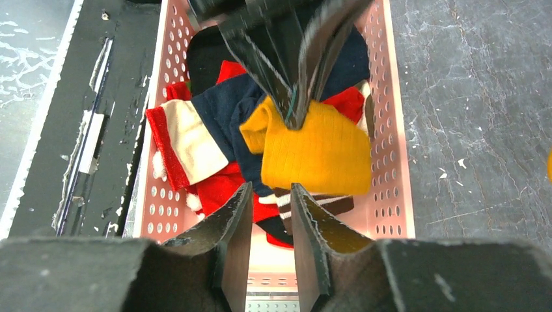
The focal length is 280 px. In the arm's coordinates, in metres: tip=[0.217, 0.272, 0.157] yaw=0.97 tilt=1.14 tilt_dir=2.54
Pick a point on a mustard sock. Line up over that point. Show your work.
Mustard sock: at (317, 156)
Going straight down, the gripper lands at: (274, 205)
Gap right in the image ≈ 0.031 m
Gap up in the image ≈ 0.029 m
Image right, in the arm's axes = (cos(yaw), sin(yaw)) = (cos(0.97), sin(0.97)) = (0.565, 0.825)
Image up, in the arm's axes = (-sin(yaw), cos(yaw)) = (-0.825, 0.565)
Move = gap right × image right + gap up × image up = 0.031 × (0.565, 0.825) + 0.029 × (-0.825, 0.565) = (-0.006, 0.042) m
New position = tip + move = (0.217, 0.272) + (-0.006, 0.042) = (0.211, 0.314) m
Distance to move = √((-0.006)² + 0.042²) = 0.042 m
Lined up to begin with (within 0.02 m)? 0.042 ≥ 0.02, so no
